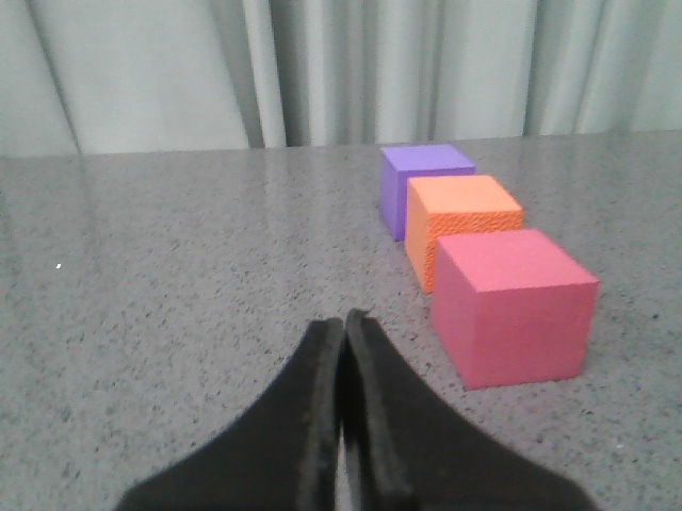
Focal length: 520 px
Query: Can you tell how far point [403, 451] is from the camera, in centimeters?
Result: 6.7 cm
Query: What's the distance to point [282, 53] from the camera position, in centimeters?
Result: 63.2 cm
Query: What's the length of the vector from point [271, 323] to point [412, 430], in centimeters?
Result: 25.1 cm
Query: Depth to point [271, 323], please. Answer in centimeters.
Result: 31.7 cm
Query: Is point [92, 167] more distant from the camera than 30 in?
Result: No
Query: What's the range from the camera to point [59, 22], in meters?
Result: 0.568 m
